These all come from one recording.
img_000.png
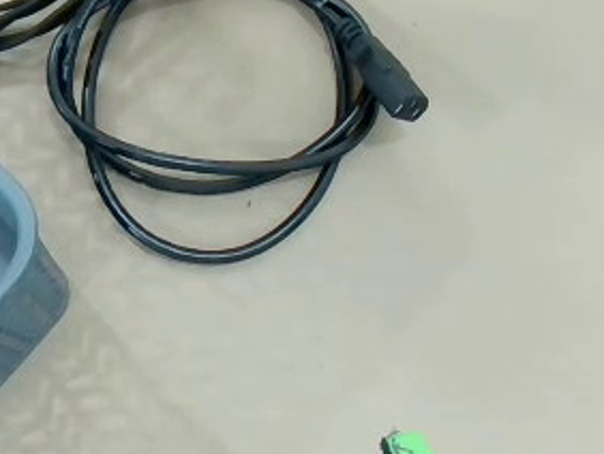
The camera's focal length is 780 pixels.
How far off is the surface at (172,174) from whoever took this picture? It's 369 millimeters away.
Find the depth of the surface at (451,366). Somewhere near 363 millimeters.
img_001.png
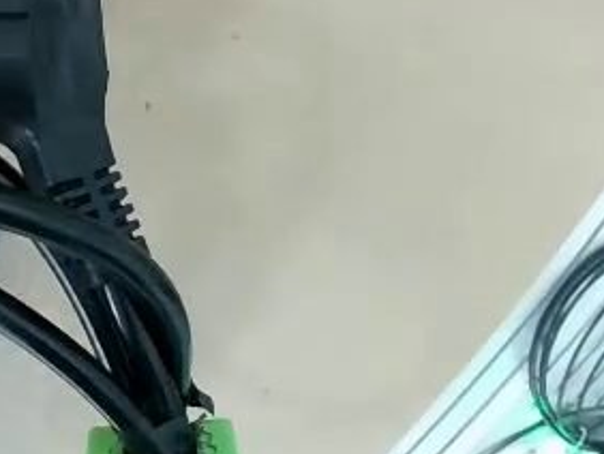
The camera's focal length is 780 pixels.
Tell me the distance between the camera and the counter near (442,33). That's 327 millimeters.
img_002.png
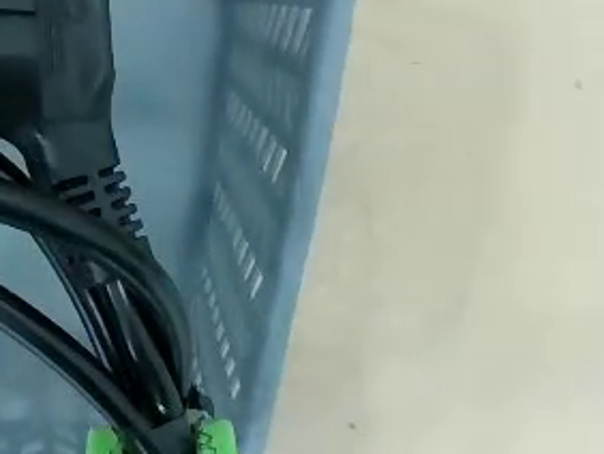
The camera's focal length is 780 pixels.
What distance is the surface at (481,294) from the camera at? Roughly 362 millimeters.
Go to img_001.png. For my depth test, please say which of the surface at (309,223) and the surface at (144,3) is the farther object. The farther one is the surface at (309,223).
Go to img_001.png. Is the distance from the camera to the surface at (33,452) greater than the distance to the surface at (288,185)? Yes
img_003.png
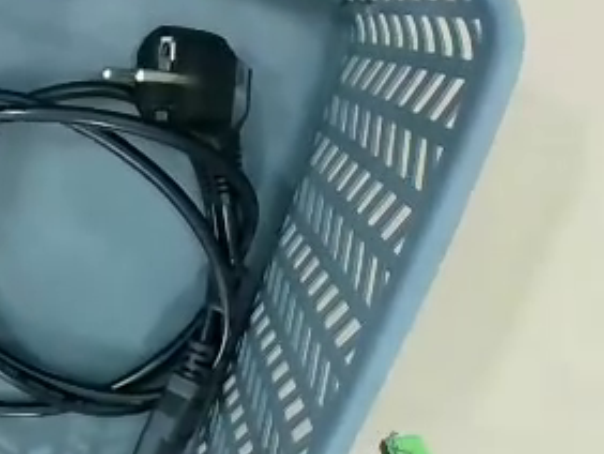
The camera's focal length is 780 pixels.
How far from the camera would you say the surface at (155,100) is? Roughly 265 millimeters.
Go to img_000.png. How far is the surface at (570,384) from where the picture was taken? Close to 369 millimeters.
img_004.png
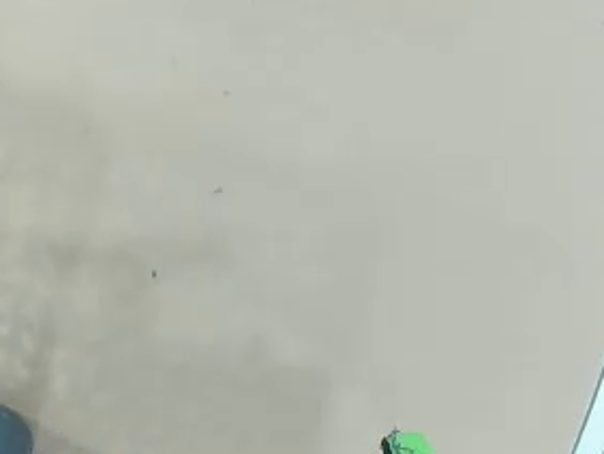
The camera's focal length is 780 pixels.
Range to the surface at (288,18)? Estimated at 335 millimeters.
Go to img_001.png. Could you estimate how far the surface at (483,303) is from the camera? Close to 408 millimeters.
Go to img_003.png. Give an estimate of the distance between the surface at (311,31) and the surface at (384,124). That's roughly 72 millimeters.
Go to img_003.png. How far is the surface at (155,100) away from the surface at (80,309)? The distance is about 103 millimeters.
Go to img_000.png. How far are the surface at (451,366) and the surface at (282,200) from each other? It comes to 114 millimeters.
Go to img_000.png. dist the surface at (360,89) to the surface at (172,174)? About 101 millimeters, straight-line.
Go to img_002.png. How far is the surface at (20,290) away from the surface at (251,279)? ~136 millimeters
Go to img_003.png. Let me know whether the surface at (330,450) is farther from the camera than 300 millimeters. No
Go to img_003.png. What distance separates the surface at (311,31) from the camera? Estimated at 297 millimeters.
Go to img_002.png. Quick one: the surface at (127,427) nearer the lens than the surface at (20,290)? Yes
